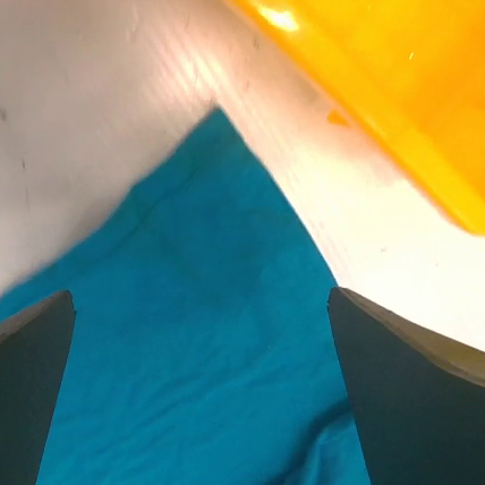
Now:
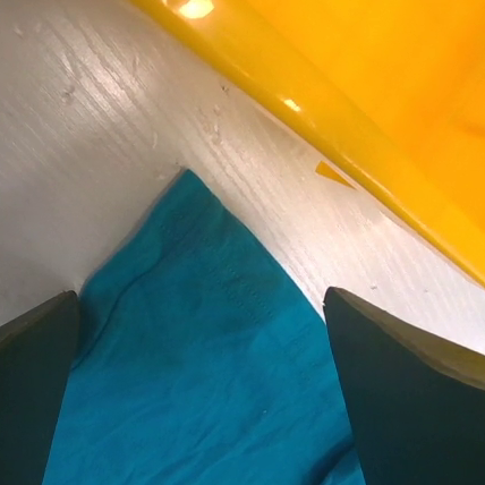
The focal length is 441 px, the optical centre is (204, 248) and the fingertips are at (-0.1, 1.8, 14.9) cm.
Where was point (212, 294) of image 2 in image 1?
[229, 221]
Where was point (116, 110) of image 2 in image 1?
[168, 53]
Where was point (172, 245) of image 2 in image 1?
[200, 170]
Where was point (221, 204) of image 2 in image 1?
[244, 141]
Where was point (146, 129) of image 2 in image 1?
[190, 71]
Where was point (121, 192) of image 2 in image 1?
[164, 118]
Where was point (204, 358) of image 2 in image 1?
[217, 279]
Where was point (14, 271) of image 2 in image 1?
[75, 168]
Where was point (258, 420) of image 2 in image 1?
[263, 355]
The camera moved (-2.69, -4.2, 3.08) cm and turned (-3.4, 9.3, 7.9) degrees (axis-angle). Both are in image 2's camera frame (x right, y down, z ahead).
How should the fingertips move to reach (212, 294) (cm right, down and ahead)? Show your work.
In image 1: (229, 221)
Lens distortion: small
Corrected for the turn = (229, 221) rotated by (3.4, -9.3, -7.9) degrees = (152, 196)
Shift in y = 196 − 294 = -98 px
Pixels from centre = 196 − 248 = -52 px
Depth = (focal length × move down − pixels from centre × move ahead) ÷ shift = (441 × (-4.2) − (-52) × 3.08) ÷ (-98) = (-1852.2 − (-160.16)) ÷ (-98) = -1692.04 ÷ (-98) = 17.3 cm
Right of the camera = (x − centre x) × depth ÷ focal length = (212 − 204) × 17.3 ÷ 441 = 0.3 cm
Down from the camera = (y − centre y) × depth ÷ focal length = (294 − 248) × 17.3 ÷ 441 = 1.8 cm
Offset = (right, down, depth) − fingertips = (0.3, 1.8, 17.3) − (-0.1, 1.8, 14.9) = (0.4, 0.0, 2.4) cm
If I closed now, would that point be between the fingertips? maybe
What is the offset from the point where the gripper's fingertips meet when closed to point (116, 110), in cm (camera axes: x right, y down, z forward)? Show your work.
In image 1: (168, 53)
Lens distortion: small
Corrected for the turn = (168, 53) rotated by (3.4, -9.3, -7.9) degrees = (62, 26)
Shift in y = 26 − 110 = -84 px
Pixels from centre = 26 − 248 = -222 px
Depth = (focal length × move down − pixels from centre × move ahead) ÷ shift = (441 × (-4.2) − (-222) × 3.08) ÷ (-84) = (-1852.2 − (-683.76)) ÷ (-84) = -1168.44 ÷ (-84) = 13.9 cm
Right of the camera = (x − centre x) × depth ÷ focal length = (116 − 204) × 13.9 ÷ 441 = -2.8 cm
Down from the camera = (y − centre y) × depth ÷ focal length = (110 − 248) × 13.9 ÷ 441 = -4.3 cm
Offset = (right, down, depth) − fingertips = (-2.8, -4.3, 13.9) − (-0.1, 1.8, 14.9) = (-2.7, -6.1, -1.0) cm
If I closed now, would that point be between the fingertips? no
